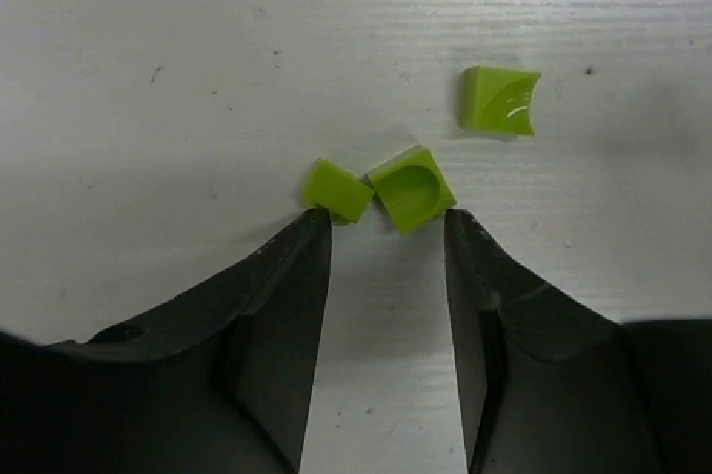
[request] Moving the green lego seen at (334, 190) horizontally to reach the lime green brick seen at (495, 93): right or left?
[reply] right
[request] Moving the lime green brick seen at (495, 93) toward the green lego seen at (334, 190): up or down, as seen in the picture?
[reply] down
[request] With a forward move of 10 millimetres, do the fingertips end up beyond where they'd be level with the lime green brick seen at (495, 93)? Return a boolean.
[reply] false
